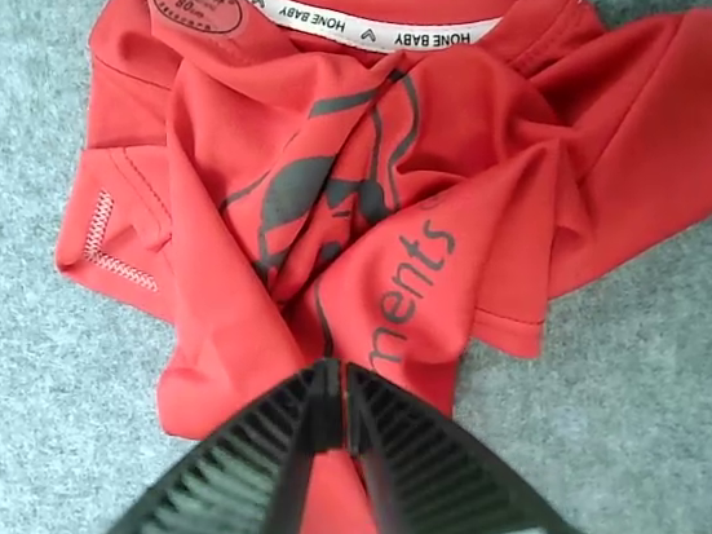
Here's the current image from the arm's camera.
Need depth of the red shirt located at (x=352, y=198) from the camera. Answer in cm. approx. 20.6 cm
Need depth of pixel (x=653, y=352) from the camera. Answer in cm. approx. 21.3 cm
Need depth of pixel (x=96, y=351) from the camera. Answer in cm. approx. 26.7 cm
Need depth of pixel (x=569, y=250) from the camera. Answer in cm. approx. 17.7 cm
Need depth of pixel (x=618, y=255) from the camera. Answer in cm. approx. 18.1 cm
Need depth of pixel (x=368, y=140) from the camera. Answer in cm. approx. 19.7 cm
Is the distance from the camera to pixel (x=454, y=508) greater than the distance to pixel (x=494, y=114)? no
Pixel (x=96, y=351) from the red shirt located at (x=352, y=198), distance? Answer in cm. approx. 14.5 cm
